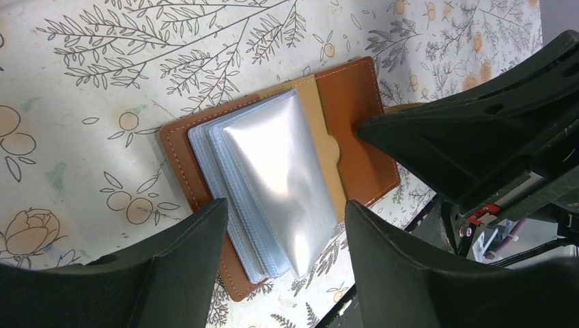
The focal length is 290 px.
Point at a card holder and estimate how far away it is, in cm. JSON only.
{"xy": [198, 132], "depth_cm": 14.2}
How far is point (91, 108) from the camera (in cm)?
12.4
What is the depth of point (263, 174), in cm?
15.3
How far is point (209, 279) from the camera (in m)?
0.118
